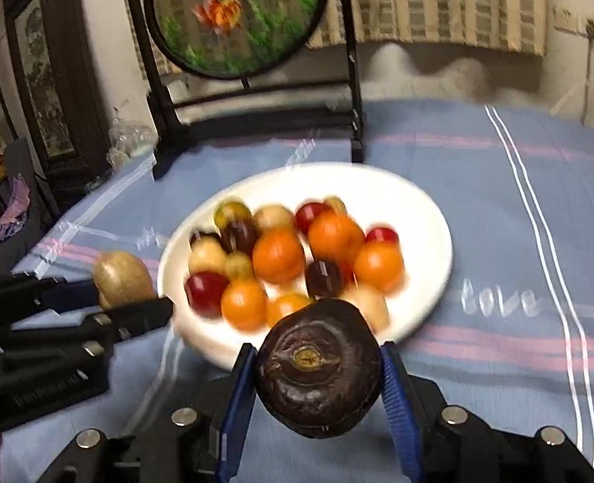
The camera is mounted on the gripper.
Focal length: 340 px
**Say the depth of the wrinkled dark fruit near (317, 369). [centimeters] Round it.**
10 cm.

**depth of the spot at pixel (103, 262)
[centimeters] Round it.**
15 cm.

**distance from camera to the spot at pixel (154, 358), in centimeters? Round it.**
25 cm.

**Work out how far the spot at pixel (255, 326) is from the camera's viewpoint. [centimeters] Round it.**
25 cm.

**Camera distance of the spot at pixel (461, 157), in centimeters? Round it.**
40 cm.

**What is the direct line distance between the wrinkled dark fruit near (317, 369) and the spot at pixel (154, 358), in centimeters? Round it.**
21 cm.

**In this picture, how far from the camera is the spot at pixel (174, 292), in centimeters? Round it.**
28 cm.

